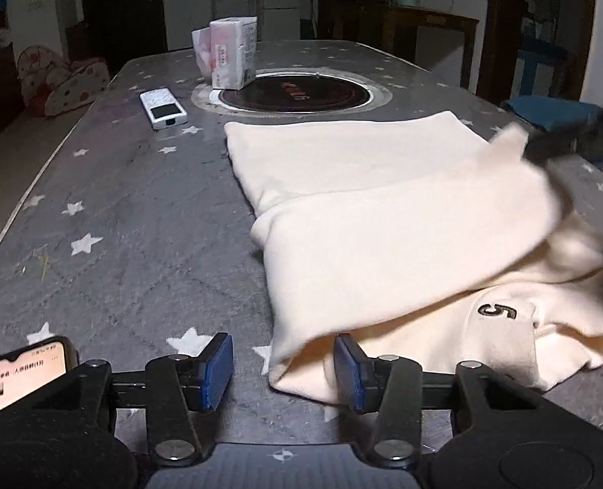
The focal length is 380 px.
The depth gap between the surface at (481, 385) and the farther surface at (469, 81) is 2.31 m.
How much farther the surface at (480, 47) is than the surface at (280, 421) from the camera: 2.02 m.
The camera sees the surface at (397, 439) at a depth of 0.06 m.
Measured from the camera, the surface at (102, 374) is 0.08 m away.
